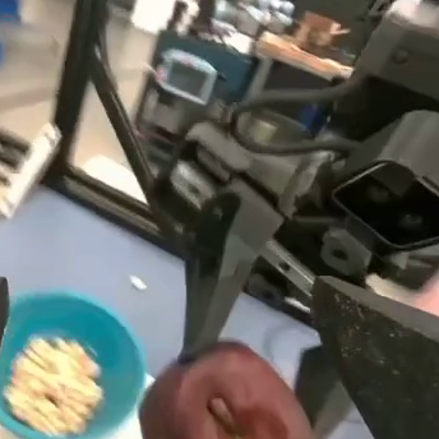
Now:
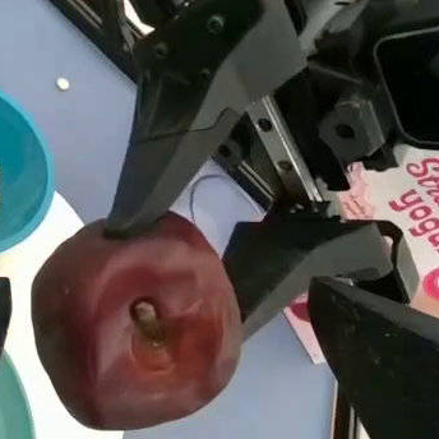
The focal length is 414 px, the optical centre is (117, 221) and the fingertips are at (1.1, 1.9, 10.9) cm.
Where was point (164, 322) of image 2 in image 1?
[237, 417]
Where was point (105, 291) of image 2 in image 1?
[186, 397]
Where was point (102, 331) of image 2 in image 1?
[192, 429]
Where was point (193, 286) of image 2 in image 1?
[248, 382]
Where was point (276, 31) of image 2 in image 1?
[252, 208]
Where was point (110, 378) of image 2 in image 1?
out of view
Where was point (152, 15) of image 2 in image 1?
[181, 217]
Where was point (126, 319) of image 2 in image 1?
[208, 417]
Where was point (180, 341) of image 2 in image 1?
[255, 432]
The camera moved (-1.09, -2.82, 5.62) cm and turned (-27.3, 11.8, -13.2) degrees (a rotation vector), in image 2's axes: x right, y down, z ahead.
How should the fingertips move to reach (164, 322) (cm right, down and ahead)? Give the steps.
Same point in image 1: (237, 417)
Lens distortion: small
Without the rotation = (237, 417) rotated by (27.3, -11.8, 13.2) degrees = (120, 215)
Shift in y = 215 − 322 = -107 px
Pixels from centre = 215 − 221 = -6 px
Depth = (focal length × move down − pixels from centre × move ahead) ÷ shift = (414 × (-2.82) − (-6) × 5.62) ÷ (-107) = (-1167.48 − (-33.72)) ÷ (-107) = -1133.76 ÷ (-107) = 10.6 cm
Right of the camera = (x − centre x) × depth ÷ focal length = (164 − 117) × 10.6 ÷ 414 = 1.2 cm
Down from the camera = (y − centre y) × depth ÷ focal length = (322 − 221) × 10.6 ÷ 414 = 2.6 cm
Offset = (right, down, depth) − fingertips = (1.2, 2.6, 10.6) − (1.1, 1.9, 10.9) = (0.1, 0.7, -0.3) cm
Would the fingertips close on that exact spot? yes
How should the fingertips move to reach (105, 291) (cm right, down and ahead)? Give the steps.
Same point in image 1: (186, 397)
Lens distortion: small
Without the rotation = (186, 397) rotated by (27.3, -11.8, 13.2) degrees = (81, 191)
Shift in y = 191 − 291 = -100 px
Pixels from centre = 191 − 221 = -30 px
Depth = (focal length × move down − pixels from centre × move ahead) ÷ shift = (414 × (-2.82) − (-30) × 5.62) ÷ (-100) = (-1167.48 − (-168.6)) ÷ (-100) = -998.88 ÷ (-100) = 10.0 cm
Right of the camera = (x − centre x) × depth ÷ focal length = (105 − 117) × 10.0 ÷ 414 = -0.3 cm
Down from the camera = (y − centre y) × depth ÷ focal length = (291 − 221) × 10.0 ÷ 414 = 1.7 cm
Offset = (right, down, depth) − fingertips = (-0.3, 1.7, 10.0) − (1.1, 1.9, 10.9) = (-1.4, -0.2, -0.9) cm
Would the fingertips close on that exact spot? yes
